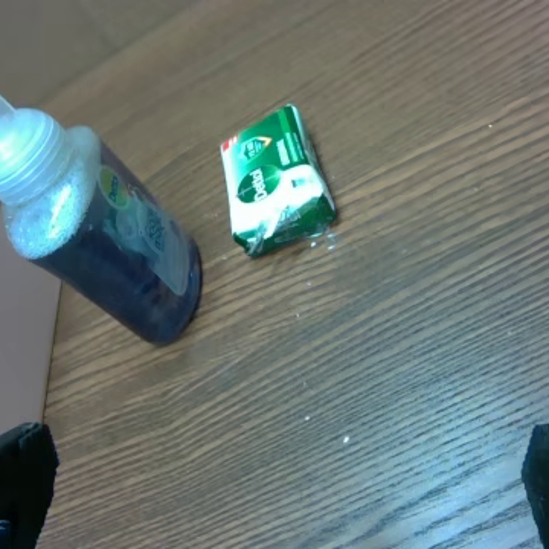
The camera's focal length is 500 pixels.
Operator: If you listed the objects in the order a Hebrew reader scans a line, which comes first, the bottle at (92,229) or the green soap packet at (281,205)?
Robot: the green soap packet
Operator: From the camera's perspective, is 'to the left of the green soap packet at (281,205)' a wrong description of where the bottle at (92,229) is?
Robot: no
